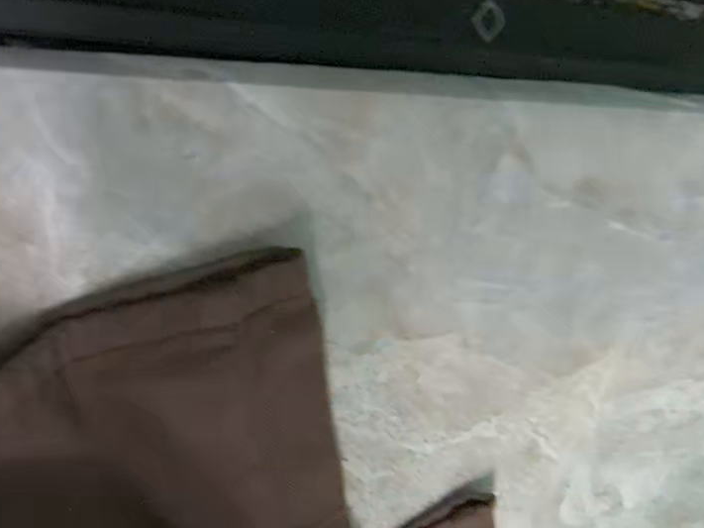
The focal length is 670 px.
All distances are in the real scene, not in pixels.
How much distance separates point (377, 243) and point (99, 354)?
0.10 metres

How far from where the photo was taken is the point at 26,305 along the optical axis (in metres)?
0.19

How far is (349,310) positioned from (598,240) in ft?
0.40

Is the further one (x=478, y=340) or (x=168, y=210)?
(x=478, y=340)

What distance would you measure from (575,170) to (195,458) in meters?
0.18

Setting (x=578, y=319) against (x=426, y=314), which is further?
(x=578, y=319)

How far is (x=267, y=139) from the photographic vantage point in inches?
8.63

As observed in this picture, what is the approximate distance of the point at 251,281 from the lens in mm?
224

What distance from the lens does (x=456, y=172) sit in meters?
0.26

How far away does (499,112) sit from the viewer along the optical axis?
0.26 metres

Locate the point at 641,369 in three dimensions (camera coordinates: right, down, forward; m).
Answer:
(0.145, 0.052, 0.346)

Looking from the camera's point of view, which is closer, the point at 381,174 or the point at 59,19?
the point at 59,19

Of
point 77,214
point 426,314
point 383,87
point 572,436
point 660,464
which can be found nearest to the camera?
point 77,214

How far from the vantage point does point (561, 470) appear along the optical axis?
339mm

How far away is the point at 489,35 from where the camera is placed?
30.6cm

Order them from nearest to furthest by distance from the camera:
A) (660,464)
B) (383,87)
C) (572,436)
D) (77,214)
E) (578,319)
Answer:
(77,214) < (383,87) < (578,319) < (572,436) < (660,464)

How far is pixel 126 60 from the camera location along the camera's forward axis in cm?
19.9

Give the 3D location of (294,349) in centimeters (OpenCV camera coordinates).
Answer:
(-2.2, 3.0, 24.0)

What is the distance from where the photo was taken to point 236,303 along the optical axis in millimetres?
222

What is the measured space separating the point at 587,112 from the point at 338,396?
5.55 inches

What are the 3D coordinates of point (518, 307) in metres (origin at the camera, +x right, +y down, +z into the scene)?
(0.070, 0.020, 0.293)

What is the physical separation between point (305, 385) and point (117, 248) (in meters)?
0.08
